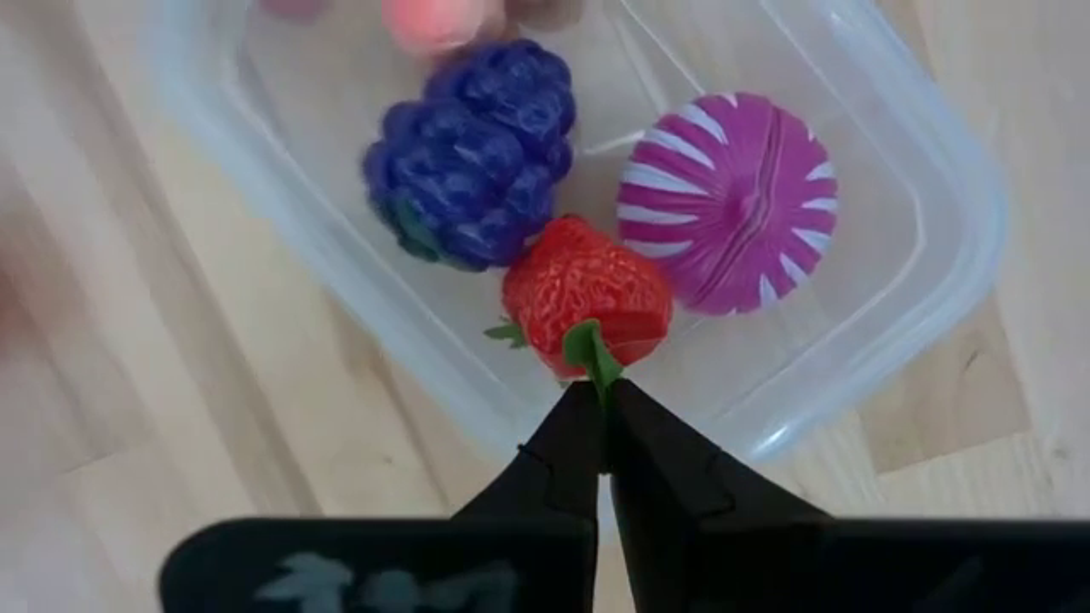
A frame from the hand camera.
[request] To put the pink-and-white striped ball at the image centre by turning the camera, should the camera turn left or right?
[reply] right
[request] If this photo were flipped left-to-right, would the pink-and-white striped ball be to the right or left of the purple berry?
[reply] left
